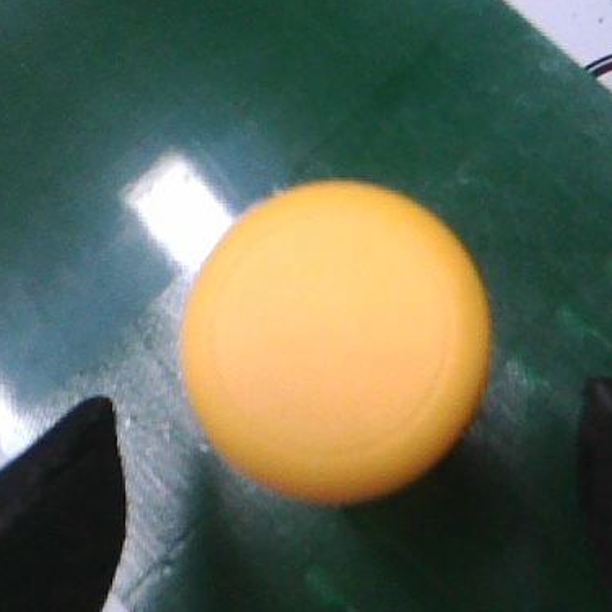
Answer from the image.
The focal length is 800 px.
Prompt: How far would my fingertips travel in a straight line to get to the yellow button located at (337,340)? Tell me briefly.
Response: Measured from the fingertips, the yellow button located at (337,340) is 2.9 centimetres away.

